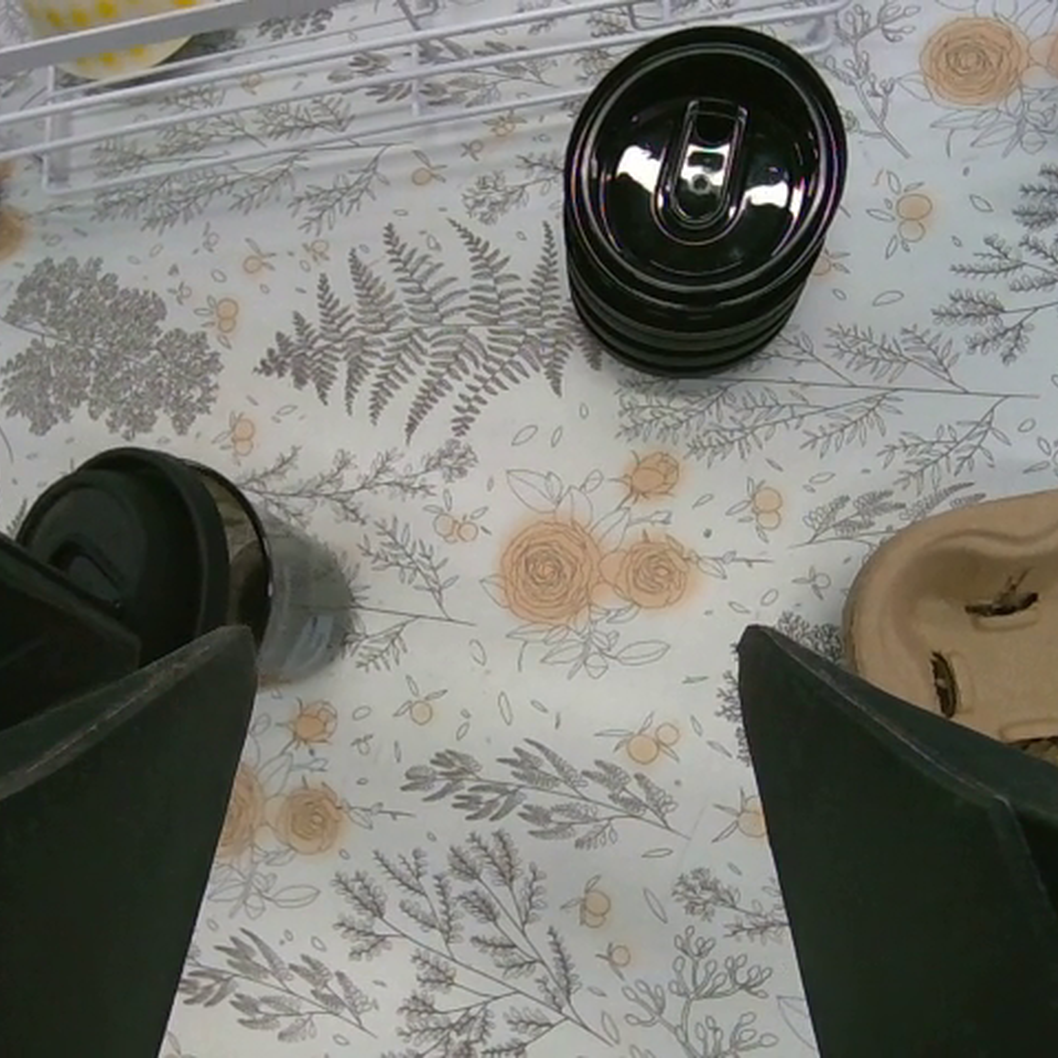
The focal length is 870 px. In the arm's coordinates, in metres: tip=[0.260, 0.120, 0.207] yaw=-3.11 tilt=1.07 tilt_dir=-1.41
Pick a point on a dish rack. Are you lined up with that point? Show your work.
Dish rack: pixel (276, 78)
Where the gripper would land, going straight down: (614, 678)
Gap right in the picture ≈ -0.156 m
Gap up in the picture ≈ 0.285 m
Picture right, in the arm's axes = (cos(yaw), sin(yaw)) = (cos(-3.11), sin(-3.11)) = (-1.000, -0.032)
Picture up, in the arm's axes = (-sin(yaw), cos(yaw)) = (0.032, -1.000)
Move = gap right · picture right + gap up · picture up = -0.156 · (-1.000, -0.032) + 0.285 · (0.032, -1.000) = (0.165, -0.280) m
Target = tip + move = (0.260, 0.120) + (0.165, -0.280) = (0.425, -0.160) m
Distance to move = √(0.165² + (-0.280)²) = 0.325 m
Lined up (within 0.02 m)? 0.325 ≥ 0.02, so no
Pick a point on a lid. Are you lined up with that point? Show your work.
Lid: pixel (708, 153)
Where the gripper would land, going straight down: (614, 678)
Gap right in the picture ≈ 0.042 m
Gap up in the picture ≈ 0.173 m
Picture right, in the arm's axes = (cos(yaw), sin(yaw)) = (cos(-3.11), sin(-3.11)) = (-1.000, -0.032)
Picture up, in the arm's axes = (-sin(yaw), cos(yaw)) = (0.032, -1.000)
Move = gap right · picture right + gap up · picture up = 0.042 · (-1.000, -0.032) + 0.173 · (0.032, -1.000) = (-0.036, -0.174) m
Target = tip + move = (0.260, 0.120) + (-0.036, -0.174) = (0.224, -0.054) m
Distance to move = √((-0.036)² + (-0.174)²) = 0.178 m
Lined up (within 0.02 m)? 0.178 ≥ 0.02, so no
